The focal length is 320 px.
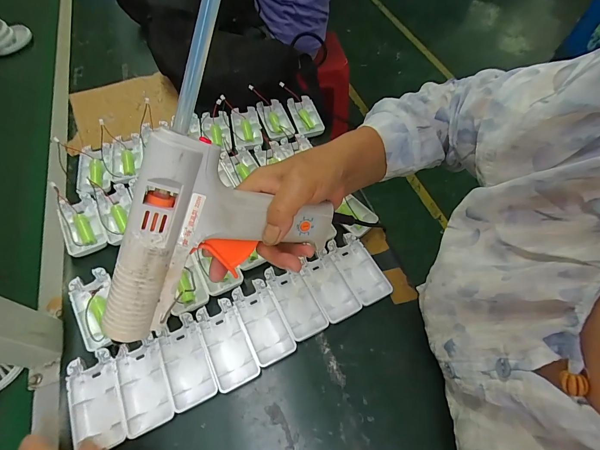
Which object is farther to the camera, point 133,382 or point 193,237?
point 133,382

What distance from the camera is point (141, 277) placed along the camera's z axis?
0.241 m

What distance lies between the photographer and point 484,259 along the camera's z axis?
0.907ft

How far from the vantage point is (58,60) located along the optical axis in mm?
602

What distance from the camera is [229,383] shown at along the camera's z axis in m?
0.339

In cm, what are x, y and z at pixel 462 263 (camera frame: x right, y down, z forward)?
(14.7, 3.5, 29.2)

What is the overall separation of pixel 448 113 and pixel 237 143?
0.302 metres

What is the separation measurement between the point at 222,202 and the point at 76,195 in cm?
31.8

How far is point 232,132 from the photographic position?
1.677 feet

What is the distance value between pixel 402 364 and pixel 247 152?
36.1 centimetres

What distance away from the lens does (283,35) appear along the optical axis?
93.8 cm

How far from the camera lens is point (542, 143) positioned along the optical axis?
0.218 meters

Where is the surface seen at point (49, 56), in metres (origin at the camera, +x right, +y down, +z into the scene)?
(-0.477, -0.320, 0.613)

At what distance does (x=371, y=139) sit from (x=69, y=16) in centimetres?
72.0

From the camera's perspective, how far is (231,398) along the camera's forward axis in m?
0.337

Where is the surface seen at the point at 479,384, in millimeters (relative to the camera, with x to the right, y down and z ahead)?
(141, 126, 254)

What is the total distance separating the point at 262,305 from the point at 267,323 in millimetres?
23

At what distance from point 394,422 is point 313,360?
0.101m

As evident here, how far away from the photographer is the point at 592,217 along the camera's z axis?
0.202 metres

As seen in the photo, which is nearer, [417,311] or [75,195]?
[417,311]

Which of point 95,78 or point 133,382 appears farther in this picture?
point 95,78

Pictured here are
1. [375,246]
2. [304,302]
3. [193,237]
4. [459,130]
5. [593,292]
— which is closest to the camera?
[593,292]

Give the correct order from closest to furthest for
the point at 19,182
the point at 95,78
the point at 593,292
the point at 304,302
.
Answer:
the point at 593,292 < the point at 304,302 < the point at 19,182 < the point at 95,78
